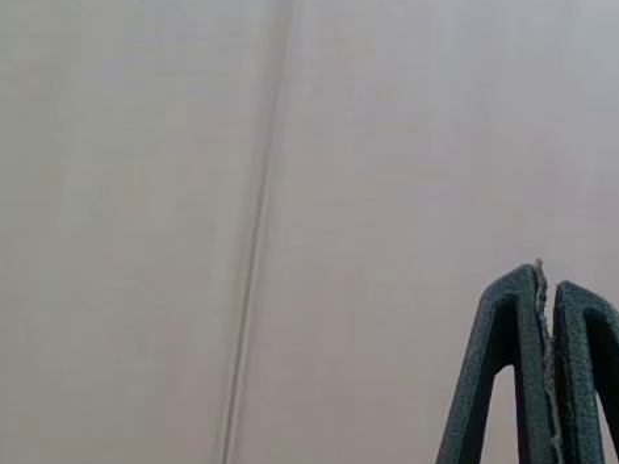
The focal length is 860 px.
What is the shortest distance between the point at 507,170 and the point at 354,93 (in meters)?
0.325

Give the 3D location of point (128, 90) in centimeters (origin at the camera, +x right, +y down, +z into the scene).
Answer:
(-31.7, -25.2, 166.2)

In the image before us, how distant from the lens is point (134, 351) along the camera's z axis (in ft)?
4.984

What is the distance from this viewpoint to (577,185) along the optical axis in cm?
161.2

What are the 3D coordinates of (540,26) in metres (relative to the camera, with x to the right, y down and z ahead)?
(0.466, -0.413, 1.712)

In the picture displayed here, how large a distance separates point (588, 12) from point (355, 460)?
1.012m

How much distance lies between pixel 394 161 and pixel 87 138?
550 millimetres

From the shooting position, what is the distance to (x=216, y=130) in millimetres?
1642

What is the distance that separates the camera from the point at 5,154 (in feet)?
5.327

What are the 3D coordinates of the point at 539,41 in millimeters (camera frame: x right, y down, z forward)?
(462, -382, 1703)

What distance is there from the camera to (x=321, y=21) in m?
1.707

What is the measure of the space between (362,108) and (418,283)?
0.354 meters

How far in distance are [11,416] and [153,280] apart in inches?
12.60

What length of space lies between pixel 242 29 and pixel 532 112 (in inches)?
22.57

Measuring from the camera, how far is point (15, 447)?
4.823 feet

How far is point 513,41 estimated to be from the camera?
5.582 feet

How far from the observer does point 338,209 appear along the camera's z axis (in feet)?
5.240

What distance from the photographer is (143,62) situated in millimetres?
1678
